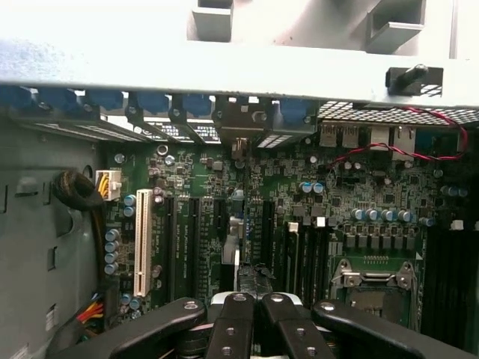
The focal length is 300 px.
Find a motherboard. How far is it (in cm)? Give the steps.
Pixel: (338, 231)
Opposite edges: (107, 223), (427, 232)
Span in pixels = sqrt((427 - 107)^2 + (232 - 223)^2) = 320 px
Actual span: about 27.3 cm
Distance = focal length * actual span / span in pixels = 300 * 27.3 / 320 = 25.6 cm
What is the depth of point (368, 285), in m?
0.251
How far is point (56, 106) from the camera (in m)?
0.129
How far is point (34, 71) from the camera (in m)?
0.094
